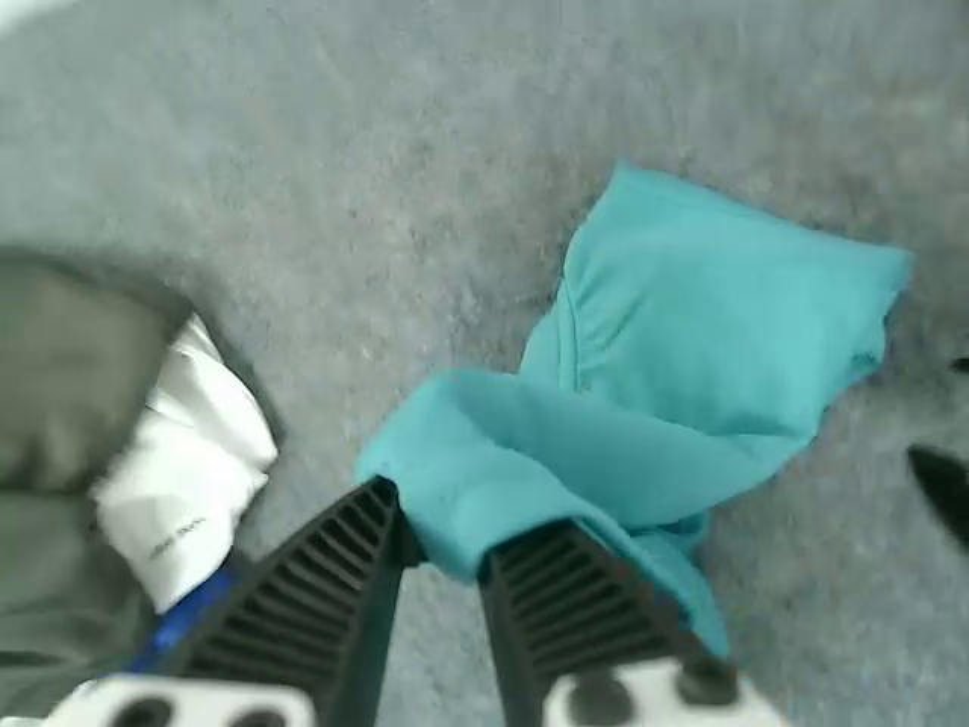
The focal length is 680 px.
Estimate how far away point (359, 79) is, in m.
0.333
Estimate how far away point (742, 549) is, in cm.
27.9
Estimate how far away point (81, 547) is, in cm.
23.3
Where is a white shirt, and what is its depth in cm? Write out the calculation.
Position in the image: (182, 471)
Edge pixels: (131, 439), (248, 503)
Size in pixels = √((248 − 131)² + (503 − 439)²) = 133 px
Physical size ≈ 5.5 cm
Depth = focal length × physical size / size in pixels = 680 × 5.5 / 133 = 28.1 cm
